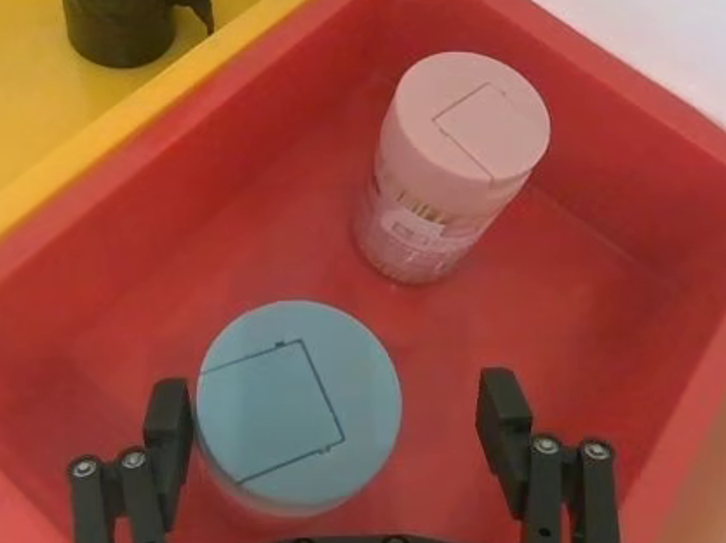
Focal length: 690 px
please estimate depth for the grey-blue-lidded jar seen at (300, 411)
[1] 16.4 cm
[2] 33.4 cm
1
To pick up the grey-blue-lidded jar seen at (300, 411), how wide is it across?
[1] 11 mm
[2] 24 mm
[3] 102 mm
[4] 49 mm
4
